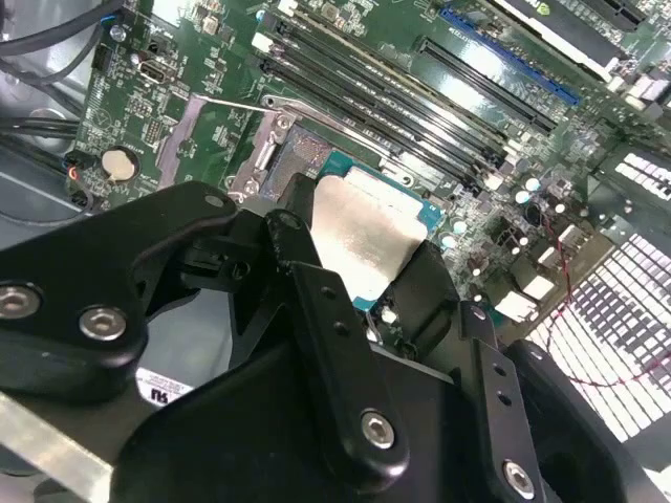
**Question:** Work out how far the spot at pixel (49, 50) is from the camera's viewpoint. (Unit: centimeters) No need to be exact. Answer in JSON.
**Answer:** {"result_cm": 24}

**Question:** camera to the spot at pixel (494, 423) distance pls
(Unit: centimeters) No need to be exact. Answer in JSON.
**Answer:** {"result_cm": 8}

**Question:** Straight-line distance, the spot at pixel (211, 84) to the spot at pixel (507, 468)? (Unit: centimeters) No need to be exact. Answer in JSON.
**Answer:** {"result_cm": 23}

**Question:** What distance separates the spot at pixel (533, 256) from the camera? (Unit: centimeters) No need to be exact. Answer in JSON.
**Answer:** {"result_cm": 27}

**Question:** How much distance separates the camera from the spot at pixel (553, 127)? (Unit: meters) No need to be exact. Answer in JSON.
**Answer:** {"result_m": 0.23}

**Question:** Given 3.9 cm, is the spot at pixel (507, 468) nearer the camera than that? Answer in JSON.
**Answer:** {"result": false}

